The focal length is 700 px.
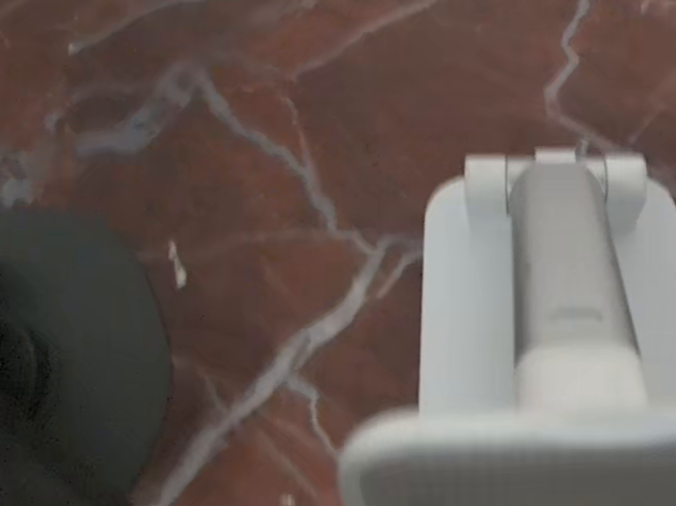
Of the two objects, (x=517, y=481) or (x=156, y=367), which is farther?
(x=156, y=367)

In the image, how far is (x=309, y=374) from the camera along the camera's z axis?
0.187 m

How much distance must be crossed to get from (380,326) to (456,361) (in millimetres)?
24

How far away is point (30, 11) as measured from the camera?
236 mm

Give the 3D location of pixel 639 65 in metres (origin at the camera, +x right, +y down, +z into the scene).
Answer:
(0.087, -0.052, 0.190)

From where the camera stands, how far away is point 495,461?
3.27 inches

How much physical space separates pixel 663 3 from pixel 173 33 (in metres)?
0.146

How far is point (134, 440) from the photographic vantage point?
0.627 ft

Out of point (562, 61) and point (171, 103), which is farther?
point (171, 103)

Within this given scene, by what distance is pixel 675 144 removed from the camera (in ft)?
0.594

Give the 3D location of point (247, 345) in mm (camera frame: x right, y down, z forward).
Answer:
(-20, 21, 193)

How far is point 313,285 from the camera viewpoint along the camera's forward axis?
0.635 ft

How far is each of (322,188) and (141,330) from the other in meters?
0.054

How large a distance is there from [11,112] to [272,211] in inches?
3.09

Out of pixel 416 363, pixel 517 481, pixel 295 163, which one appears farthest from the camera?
pixel 295 163

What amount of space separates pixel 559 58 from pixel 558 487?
0.466 ft

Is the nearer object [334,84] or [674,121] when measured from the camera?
[674,121]

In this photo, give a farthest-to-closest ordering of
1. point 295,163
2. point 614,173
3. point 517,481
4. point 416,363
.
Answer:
point 295,163 > point 416,363 > point 614,173 > point 517,481

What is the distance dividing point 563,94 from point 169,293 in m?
0.116

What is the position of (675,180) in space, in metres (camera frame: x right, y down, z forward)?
(0.092, -0.018, 0.178)

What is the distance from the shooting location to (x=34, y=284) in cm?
20.8

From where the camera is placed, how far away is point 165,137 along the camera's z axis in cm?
21.5

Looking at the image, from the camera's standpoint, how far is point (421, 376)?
0.592ft
